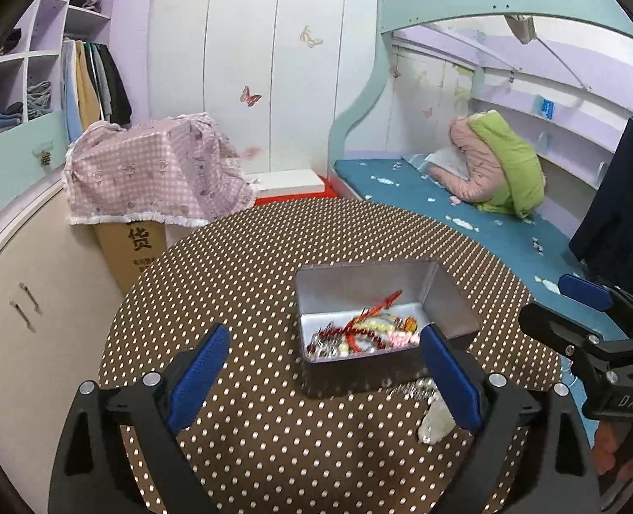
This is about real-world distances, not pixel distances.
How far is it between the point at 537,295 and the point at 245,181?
1.42 metres

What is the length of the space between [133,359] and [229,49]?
1.53 m

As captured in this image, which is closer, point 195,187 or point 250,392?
point 250,392

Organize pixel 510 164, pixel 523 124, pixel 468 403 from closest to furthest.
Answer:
pixel 468 403 < pixel 510 164 < pixel 523 124

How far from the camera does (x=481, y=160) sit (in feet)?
3.54

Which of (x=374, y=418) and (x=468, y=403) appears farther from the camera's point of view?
(x=374, y=418)

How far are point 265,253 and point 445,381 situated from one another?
0.30 meters

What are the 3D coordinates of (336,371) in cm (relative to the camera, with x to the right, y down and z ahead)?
(1.3, 7.6, 15.9)

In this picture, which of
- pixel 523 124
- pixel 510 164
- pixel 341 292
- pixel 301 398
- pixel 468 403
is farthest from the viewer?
pixel 523 124

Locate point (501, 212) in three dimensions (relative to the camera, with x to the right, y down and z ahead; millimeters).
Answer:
(1015, -244, 1138)

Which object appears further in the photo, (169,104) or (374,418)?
(169,104)

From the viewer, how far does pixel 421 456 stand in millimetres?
145

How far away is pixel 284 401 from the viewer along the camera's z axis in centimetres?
19.0

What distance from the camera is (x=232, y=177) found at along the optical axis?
124.8 centimetres

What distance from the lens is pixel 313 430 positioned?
0.17 meters

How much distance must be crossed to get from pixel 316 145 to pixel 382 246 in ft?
4.44

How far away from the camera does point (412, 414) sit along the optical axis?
0.581ft

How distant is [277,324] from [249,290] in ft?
0.20

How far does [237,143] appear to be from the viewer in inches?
54.77

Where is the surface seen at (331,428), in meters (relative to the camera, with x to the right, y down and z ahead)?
(0.011, 0.135, 0.171)

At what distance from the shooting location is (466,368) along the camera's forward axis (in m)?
0.07

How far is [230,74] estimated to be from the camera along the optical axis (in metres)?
1.12

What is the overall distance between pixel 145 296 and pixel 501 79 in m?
2.23
